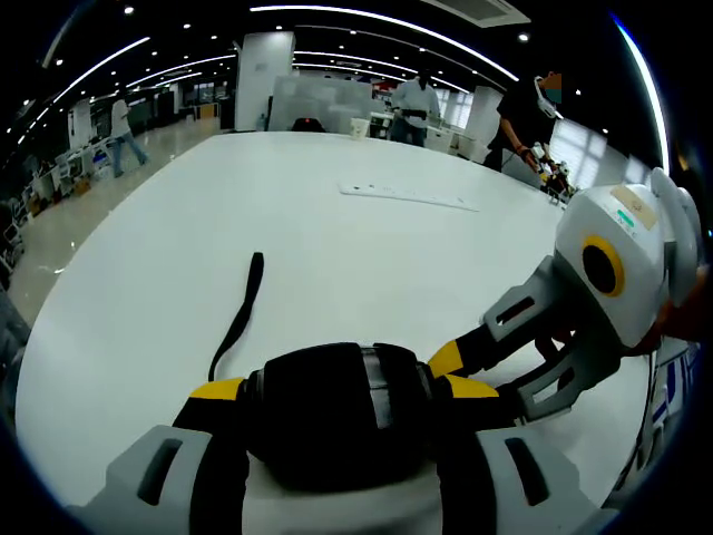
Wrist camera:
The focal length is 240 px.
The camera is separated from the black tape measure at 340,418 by 6 centimetres.
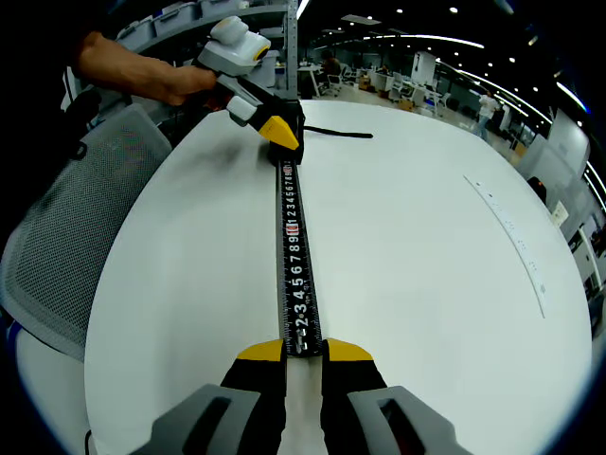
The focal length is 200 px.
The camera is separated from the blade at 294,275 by 14 centimetres.
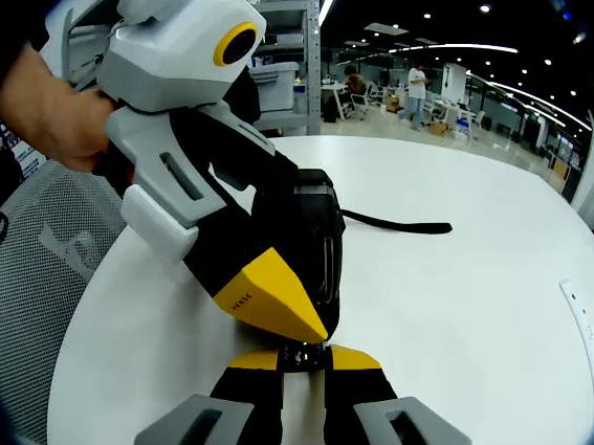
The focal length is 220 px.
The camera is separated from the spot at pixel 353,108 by 410 centimetres.
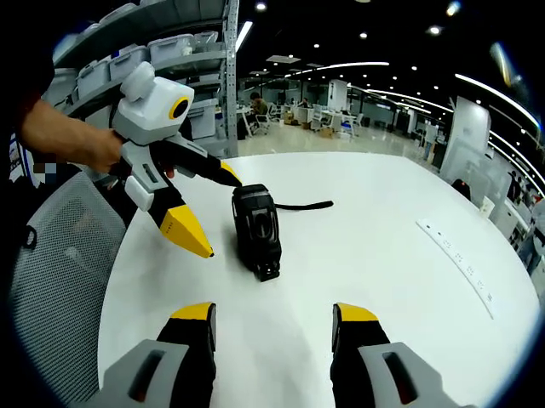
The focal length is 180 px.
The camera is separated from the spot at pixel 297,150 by 312 centimetres.
